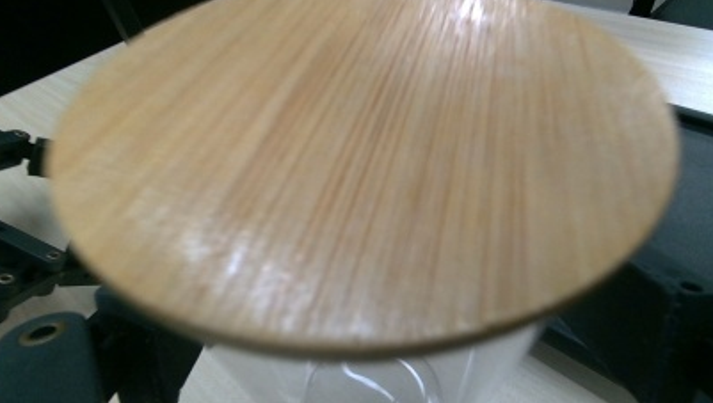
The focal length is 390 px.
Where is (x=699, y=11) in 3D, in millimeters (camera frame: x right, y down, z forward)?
(754, -418, 859)

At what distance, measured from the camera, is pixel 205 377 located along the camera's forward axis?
17.3 cm

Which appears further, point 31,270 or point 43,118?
point 43,118

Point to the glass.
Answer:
(376,386)

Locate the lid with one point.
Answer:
(358,160)

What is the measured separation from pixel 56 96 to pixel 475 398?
1.344 ft

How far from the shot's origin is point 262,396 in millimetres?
168

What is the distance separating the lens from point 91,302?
20.2 centimetres

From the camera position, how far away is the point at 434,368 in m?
0.172

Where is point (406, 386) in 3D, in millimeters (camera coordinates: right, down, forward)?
(22, 81, 168)

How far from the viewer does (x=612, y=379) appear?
6.42 inches

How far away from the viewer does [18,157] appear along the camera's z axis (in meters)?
0.224

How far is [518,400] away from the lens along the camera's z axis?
0.162 metres

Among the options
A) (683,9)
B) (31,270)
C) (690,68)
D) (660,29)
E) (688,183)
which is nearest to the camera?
(31,270)

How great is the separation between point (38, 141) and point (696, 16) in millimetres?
1170

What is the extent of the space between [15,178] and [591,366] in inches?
14.62

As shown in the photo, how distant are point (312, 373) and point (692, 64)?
38.5 centimetres

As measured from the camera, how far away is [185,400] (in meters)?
0.167

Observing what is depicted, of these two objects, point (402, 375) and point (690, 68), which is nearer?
point (402, 375)
